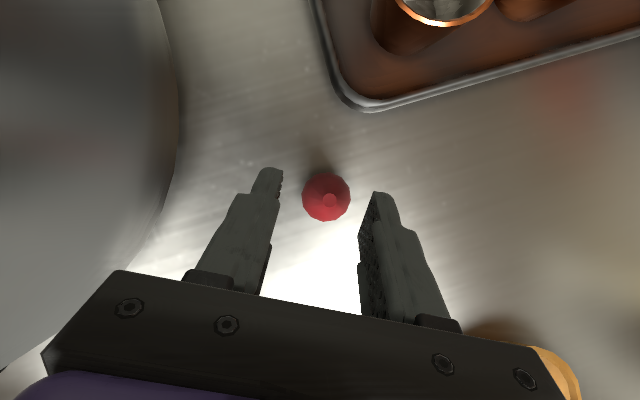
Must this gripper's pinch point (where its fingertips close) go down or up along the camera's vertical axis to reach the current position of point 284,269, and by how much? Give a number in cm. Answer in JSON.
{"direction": "down", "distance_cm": 4.4}

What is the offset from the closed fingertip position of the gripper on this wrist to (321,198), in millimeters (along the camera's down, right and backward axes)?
(-3, 0, -19)

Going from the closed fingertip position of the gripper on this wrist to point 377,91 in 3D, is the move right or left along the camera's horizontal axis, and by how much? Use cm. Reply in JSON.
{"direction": "right", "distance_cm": 3.5}

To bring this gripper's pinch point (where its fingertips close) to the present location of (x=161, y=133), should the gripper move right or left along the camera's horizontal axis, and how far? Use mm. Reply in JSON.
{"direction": "left", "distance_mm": 78}

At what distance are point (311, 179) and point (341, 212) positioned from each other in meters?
0.028

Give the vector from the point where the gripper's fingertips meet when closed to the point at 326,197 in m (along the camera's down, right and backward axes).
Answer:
(-0.004, 0.002, -0.018)

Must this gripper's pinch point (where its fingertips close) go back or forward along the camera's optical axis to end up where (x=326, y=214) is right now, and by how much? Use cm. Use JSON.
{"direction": "forward", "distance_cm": 2.5}

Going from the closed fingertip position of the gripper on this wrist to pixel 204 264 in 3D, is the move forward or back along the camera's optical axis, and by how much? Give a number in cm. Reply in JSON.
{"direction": "back", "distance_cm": 7.1}

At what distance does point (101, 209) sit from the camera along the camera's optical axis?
0.117 meters

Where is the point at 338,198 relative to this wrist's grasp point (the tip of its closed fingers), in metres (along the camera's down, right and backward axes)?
(-0.003, 0.009, -0.020)

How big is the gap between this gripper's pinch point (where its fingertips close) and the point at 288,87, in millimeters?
87

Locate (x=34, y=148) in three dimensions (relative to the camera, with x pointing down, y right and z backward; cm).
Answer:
(-1.4, -7.5, -8.1)

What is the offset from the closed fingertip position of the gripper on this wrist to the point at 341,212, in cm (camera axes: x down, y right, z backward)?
(0.5, 1.2, -2.9)

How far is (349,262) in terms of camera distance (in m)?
0.207

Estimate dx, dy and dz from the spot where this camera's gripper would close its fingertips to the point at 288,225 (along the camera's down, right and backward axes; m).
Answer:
(0.015, -0.022, -0.049)

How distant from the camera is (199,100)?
0.193 meters

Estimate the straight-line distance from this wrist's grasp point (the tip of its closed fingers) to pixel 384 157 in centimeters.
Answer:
7.1

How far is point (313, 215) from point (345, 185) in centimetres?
2.7

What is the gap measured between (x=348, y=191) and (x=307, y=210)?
0.028 meters

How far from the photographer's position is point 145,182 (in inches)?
5.64
